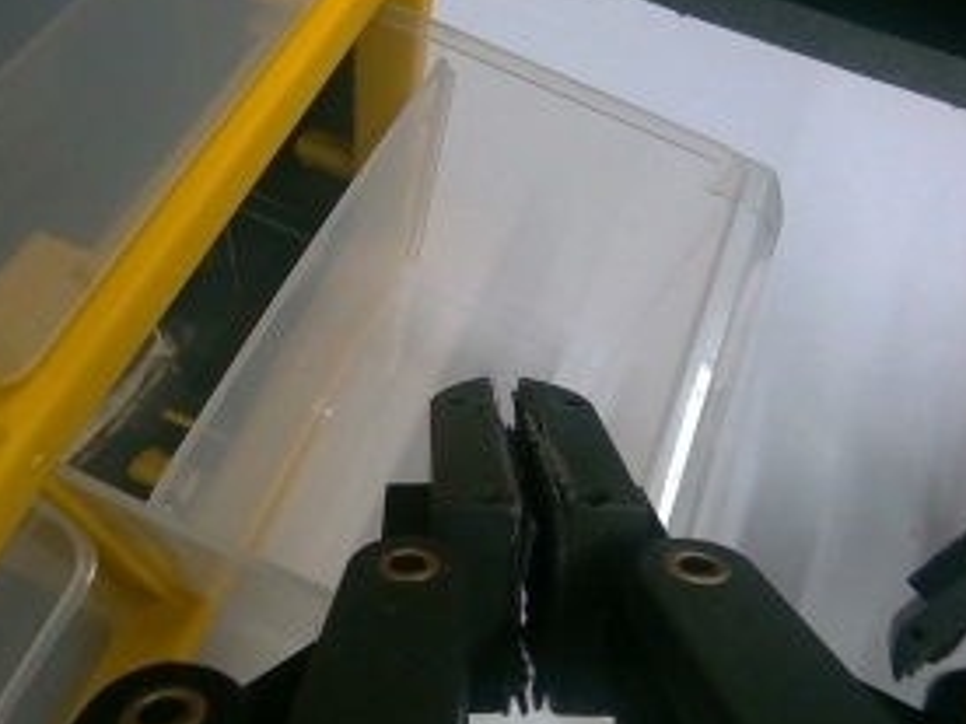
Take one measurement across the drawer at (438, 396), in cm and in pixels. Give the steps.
Physical size ≈ 16.1 cm
Edges: (265, 648), (635, 112)
Size in the image = √((635 − 265)² + (648 − 112)²) = 651 px
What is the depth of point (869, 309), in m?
0.28
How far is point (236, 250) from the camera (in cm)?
23.7
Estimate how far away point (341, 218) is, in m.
0.15
